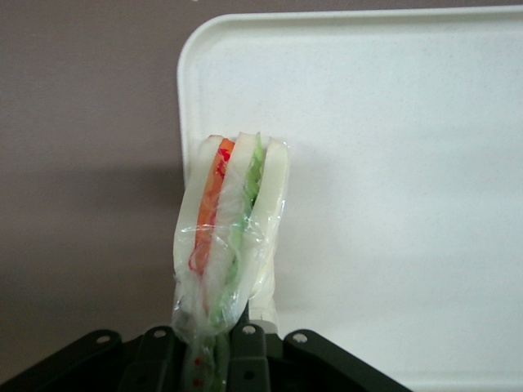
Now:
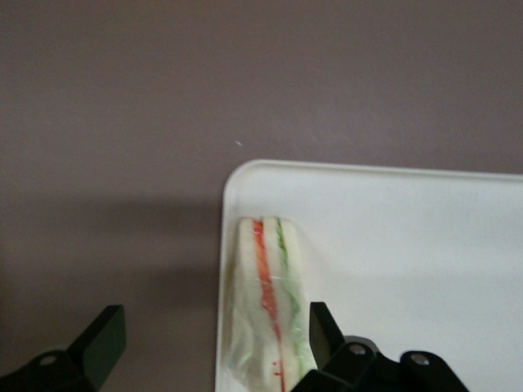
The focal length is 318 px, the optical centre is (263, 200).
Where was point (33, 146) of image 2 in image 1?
out of view
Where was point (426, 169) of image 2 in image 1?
[482, 17]
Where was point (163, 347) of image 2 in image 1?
[131, 301]
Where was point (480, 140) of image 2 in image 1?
out of view
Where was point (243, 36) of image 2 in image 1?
out of view
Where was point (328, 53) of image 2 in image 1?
out of view
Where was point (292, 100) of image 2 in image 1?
out of view
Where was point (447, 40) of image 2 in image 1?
out of view
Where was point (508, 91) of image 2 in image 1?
out of view
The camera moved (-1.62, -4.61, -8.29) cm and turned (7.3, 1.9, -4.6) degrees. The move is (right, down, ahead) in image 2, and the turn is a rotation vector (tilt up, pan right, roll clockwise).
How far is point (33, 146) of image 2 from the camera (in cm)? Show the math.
Match in image 1: out of view, so can't triangulate
Depth ≈ 28.8 cm
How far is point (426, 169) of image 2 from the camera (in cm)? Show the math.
Match in image 1: (482, 17)
Lens distortion: small
Corrected for the turn = (482, 17) rotated by (-7.3, -1.9, 4.6) degrees = (466, 87)
Parallax in y = 87 - 169 = -82 px
Pixels from centre = 87 - 200 = -113 px
Depth = (focal length * move down - pixels from centre * move ahead) / parallax = (318 * (-4.61) - (-113) * (-8.29)) / (-82) = (-1465.98 - 936.77) / (-82) = -2402.75 / (-82) = 29.3 cm
